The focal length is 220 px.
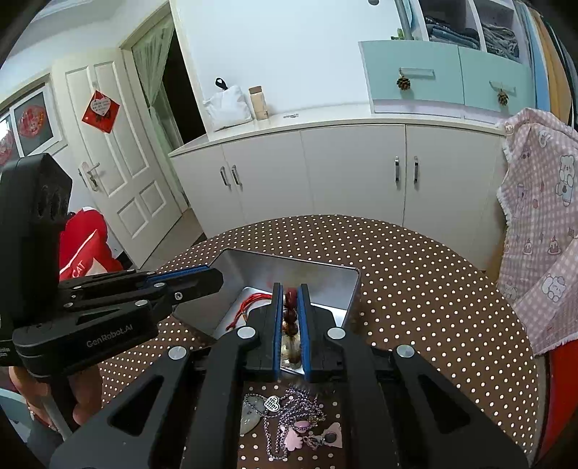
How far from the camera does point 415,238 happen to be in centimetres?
26.3

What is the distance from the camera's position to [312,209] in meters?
0.942

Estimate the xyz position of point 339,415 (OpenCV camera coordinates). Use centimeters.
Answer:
(4.1, 14.2, 13.2)

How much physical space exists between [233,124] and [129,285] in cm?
125.9

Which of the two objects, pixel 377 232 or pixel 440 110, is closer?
pixel 377 232

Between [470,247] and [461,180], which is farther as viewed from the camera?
[470,247]

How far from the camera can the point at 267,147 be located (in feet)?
2.726

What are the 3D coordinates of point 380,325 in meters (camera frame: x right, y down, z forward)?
(0.088, 0.085, 0.189)

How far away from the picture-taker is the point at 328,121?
68.8cm

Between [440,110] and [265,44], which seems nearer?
[440,110]

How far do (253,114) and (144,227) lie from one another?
1.328 m

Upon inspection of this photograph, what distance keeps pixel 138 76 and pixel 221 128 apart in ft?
4.449

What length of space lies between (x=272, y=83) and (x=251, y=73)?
0.145 meters

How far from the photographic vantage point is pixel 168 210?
6.485 ft

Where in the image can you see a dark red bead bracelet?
(291,314)

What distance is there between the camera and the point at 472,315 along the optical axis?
0.157m

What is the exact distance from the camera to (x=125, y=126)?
54.51 inches

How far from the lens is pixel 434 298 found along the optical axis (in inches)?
7.47
